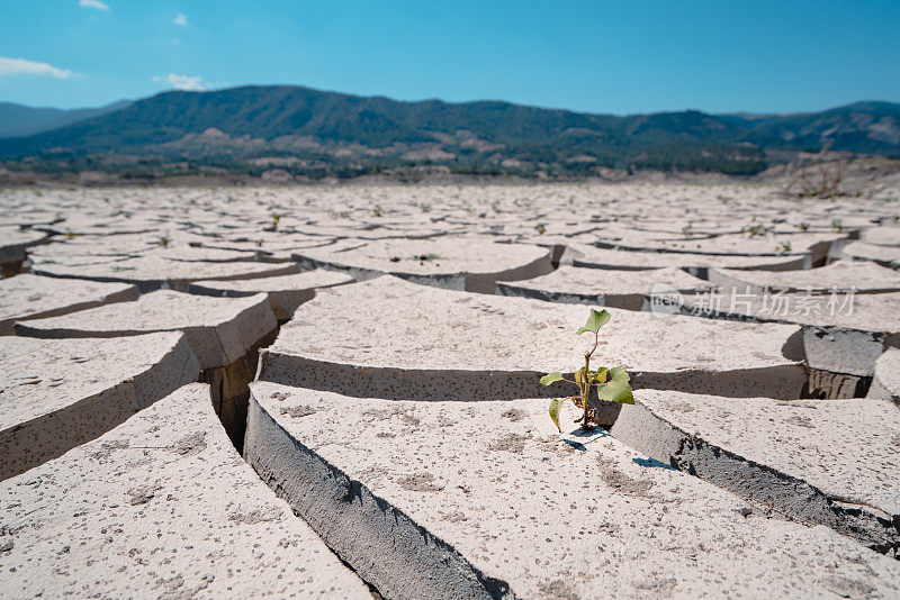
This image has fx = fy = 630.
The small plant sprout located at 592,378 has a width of 2.6 in.
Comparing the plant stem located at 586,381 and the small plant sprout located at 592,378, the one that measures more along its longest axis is the small plant sprout.
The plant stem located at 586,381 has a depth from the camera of 19.8 in.
